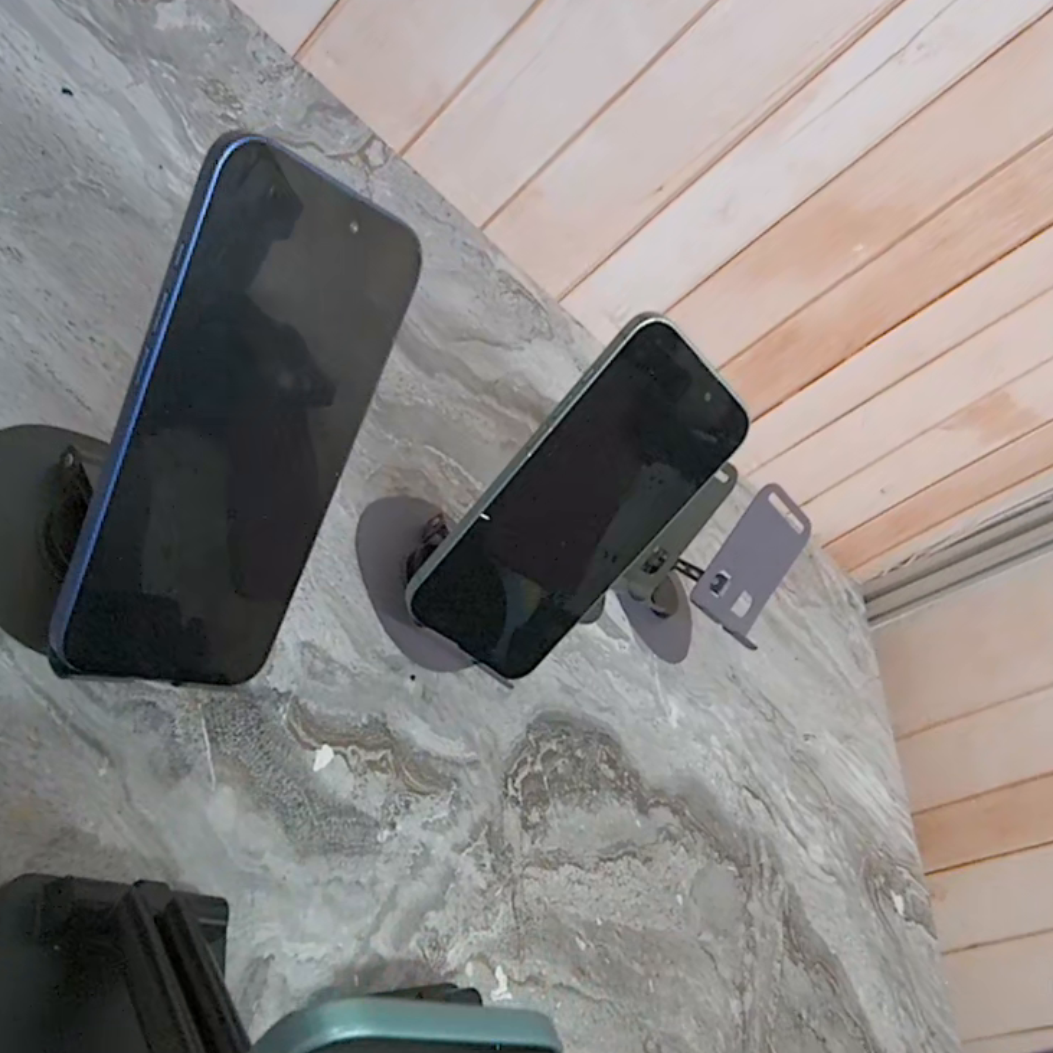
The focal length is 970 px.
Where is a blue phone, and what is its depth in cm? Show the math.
Position in the image: (294, 265)
Endpoints: (156, 678), (325, 176)
Apparent span = sqrt((325 - 156)**2 + (678 - 176)**2) = 530 px
Actual span ~ 14.0 cm
Distance from the camera = focal length * actual span / apparent span = 970 * 14.0 / 530 = 25.6 cm
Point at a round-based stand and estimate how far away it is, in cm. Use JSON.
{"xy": [35, 470], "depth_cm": 31.7}
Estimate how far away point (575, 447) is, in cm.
35.7
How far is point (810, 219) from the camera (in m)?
0.623
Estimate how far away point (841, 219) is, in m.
0.625
